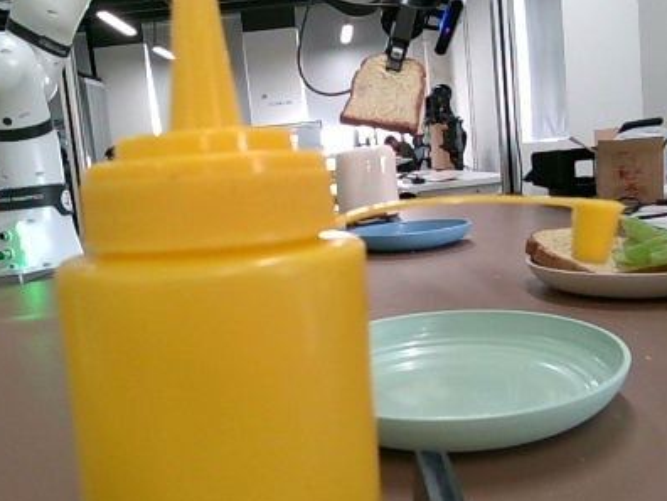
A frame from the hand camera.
1. Could you estimate how far the spot at (600, 334) is from the camera?
Measured from the camera, the spot at (600, 334) is 39.3 cm away.
2. Where along the depth axis is the spot at (103, 488), counting from the camera?
The spot at (103, 488) has a depth from the camera of 8.4 cm.
3. How far is the spot at (96, 204) from where the picture was taken?
The distance from the camera to the spot at (96, 204) is 8.3 cm.
4. Say the depth of the spot at (83, 471).
Relative to the camera, the spot at (83, 471) sits at a depth of 8.8 cm.
5. If you stretched a string from the spot at (96, 204) straight to the spot at (285, 221), how long would it be?
The Euclidean distance from the spot at (96, 204) to the spot at (285, 221) measures 2.4 cm.
6. distance from camera to the spot at (285, 221)?
Relative to the camera, the spot at (285, 221) sits at a depth of 8.5 cm.
7. So how far is the spot at (458, 252) from the spot at (600, 334)?
Taking depth into account, the spot at (458, 252) and the spot at (600, 334) are 52.7 cm apart.
